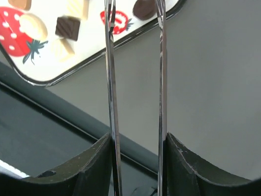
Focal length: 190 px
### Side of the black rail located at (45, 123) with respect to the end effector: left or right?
Left.

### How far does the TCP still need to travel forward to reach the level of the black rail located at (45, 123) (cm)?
About 10.0cm.

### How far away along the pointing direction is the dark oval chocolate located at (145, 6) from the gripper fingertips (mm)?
About 166mm.

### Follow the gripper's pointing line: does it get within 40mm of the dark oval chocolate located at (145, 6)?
Yes.

